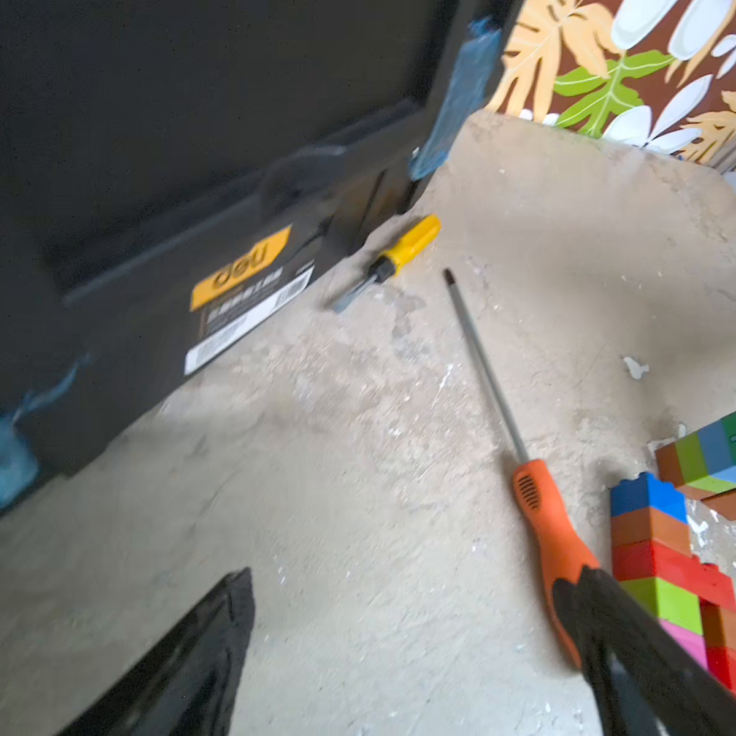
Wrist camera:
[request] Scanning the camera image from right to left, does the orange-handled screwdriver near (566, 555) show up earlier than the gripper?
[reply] Yes
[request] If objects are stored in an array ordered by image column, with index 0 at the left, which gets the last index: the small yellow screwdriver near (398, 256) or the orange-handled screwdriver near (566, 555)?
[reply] The orange-handled screwdriver
